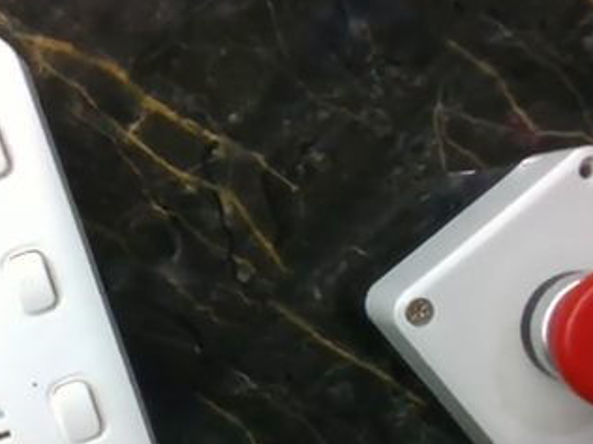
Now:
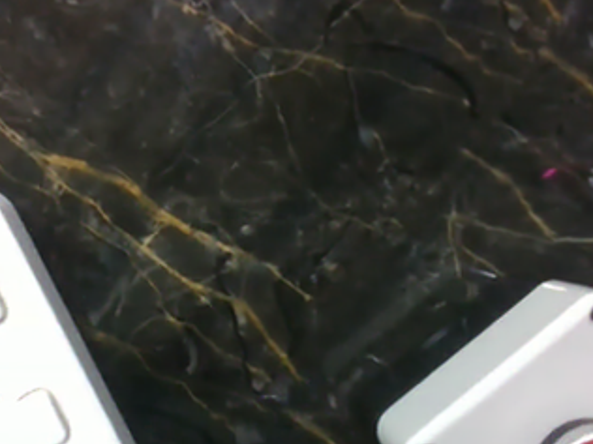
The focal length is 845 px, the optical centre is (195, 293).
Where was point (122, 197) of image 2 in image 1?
[109, 82]
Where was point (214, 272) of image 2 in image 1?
[201, 161]
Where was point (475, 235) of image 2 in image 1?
[460, 127]
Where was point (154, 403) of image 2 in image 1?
[139, 293]
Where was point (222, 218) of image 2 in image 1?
[210, 106]
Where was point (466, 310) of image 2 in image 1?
[450, 198]
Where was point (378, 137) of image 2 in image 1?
[366, 27]
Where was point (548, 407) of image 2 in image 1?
[537, 261]
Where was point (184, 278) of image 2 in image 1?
[171, 166]
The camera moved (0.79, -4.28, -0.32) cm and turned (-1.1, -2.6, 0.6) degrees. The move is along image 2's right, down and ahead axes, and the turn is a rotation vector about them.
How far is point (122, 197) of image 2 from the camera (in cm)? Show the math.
In image 1: (109, 82)
Lens distortion: small
Without the rotation = (109, 82) rotated by (1.1, 2.6, -0.6) degrees = (145, 66)
Shift in y = 66 − 197 = -131 px
Pixels from centre = 66 − 293 = -227 px
Depth = (focal length × move down − pixels from centre × move ahead) ÷ shift = (845 × (-4.28) − (-227) × (-0.32)) ÷ (-131) = (-3616.6 − 72.64) ÷ (-131) = -3689.24 ÷ (-131) = 28.2 cm
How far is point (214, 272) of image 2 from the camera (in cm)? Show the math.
In image 1: (201, 161)
Lens distortion: small
Without the rotation = (201, 161) rotated by (1.1, 2.6, -0.6) degrees = (238, 144)
Shift in y = 144 − 272 = -128 px
Pixels from centre = 144 − 293 = -149 px
Depth = (focal length × move down − pixels from centre × move ahead) ÷ shift = (845 × (-4.28) − (-149) × (-0.32)) ÷ (-128) = (-3616.6 − 47.68) ÷ (-128) = -3664.28 ÷ (-128) = 28.6 cm
